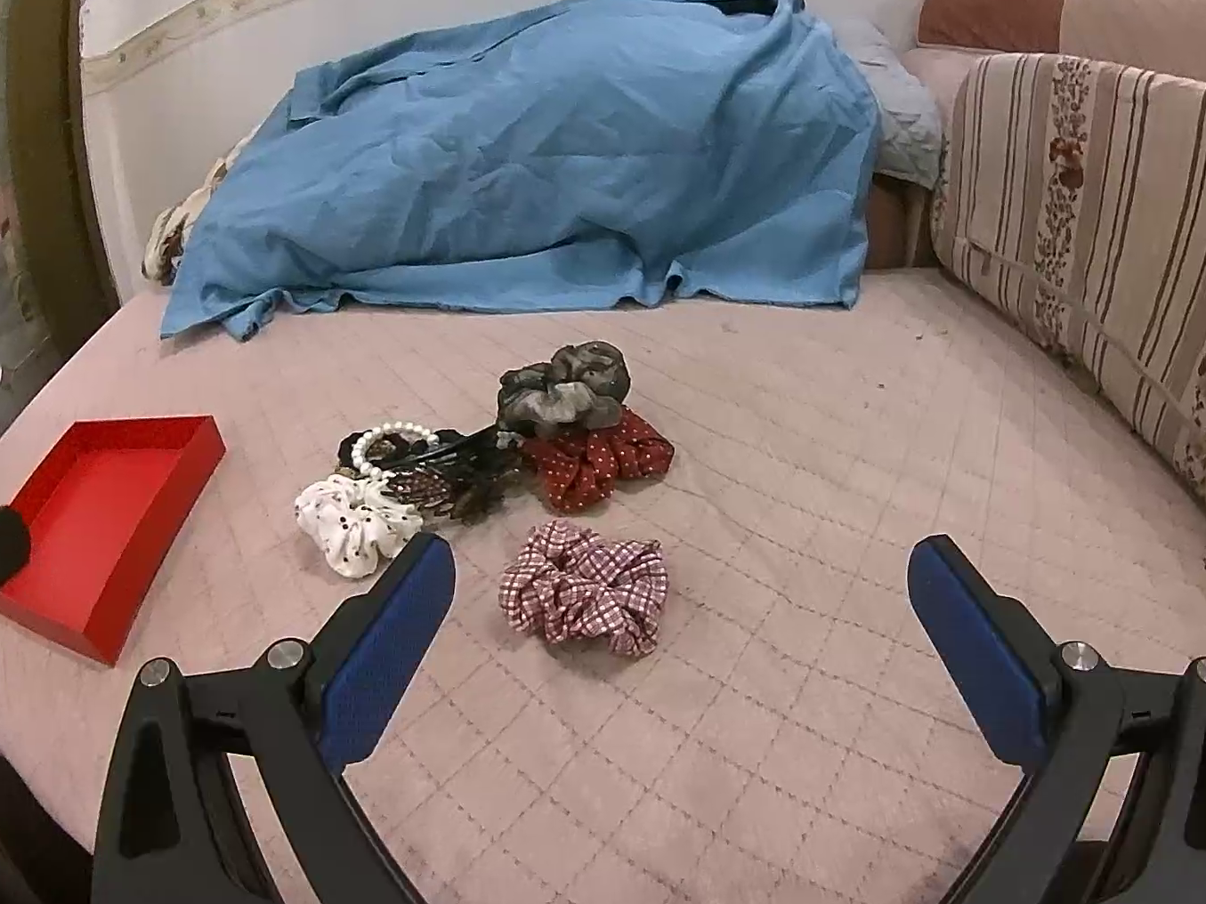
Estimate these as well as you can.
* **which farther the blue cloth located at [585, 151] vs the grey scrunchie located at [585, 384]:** blue cloth
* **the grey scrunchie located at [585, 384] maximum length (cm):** 9
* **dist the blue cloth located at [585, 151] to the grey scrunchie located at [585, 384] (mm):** 349
